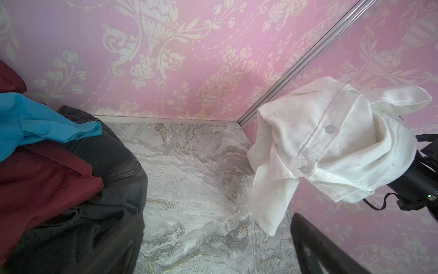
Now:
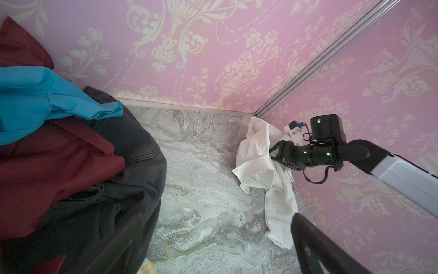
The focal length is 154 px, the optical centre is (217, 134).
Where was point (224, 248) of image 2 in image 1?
[209, 259]
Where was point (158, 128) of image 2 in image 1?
[139, 143]
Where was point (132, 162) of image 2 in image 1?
[112, 180]
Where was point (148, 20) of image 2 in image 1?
[125, 42]
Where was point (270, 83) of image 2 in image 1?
[250, 93]
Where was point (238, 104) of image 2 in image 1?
[220, 113]
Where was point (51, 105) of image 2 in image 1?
[23, 131]
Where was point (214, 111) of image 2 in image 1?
[197, 122]
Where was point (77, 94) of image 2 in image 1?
[51, 117]
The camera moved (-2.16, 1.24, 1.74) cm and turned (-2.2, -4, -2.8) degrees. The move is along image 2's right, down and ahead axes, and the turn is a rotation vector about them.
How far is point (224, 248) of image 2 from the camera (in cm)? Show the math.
In image 1: (209, 259)
Lens distortion: small, but non-square pixels can throw off triangulation
Estimated depth ≈ 36.0 cm
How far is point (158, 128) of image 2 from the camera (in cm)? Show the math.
In image 1: (139, 143)
Lens distortion: small
With the camera's turn undone = (139, 143) rotated by (2.2, 4, 2.8) degrees = (152, 133)
Parallax in x = 152 - 158 = -6 px, too small to triangulate
Estimated depth ≈ 42.7 cm
